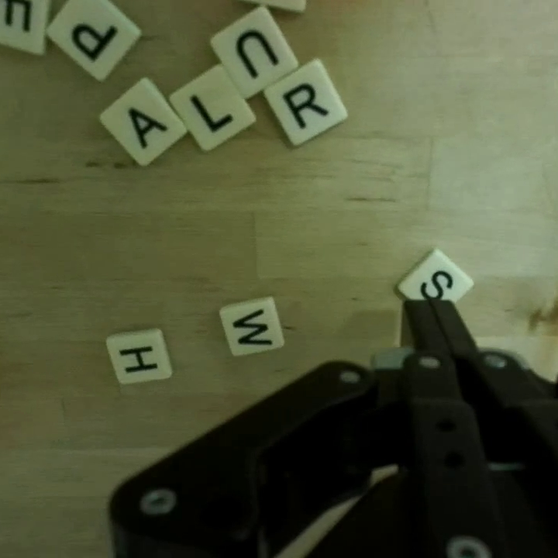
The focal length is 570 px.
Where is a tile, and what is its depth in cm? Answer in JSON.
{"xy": [213, 109], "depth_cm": 16.5}
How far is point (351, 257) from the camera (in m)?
0.19
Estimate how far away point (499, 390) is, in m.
0.12
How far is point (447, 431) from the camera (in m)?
0.10
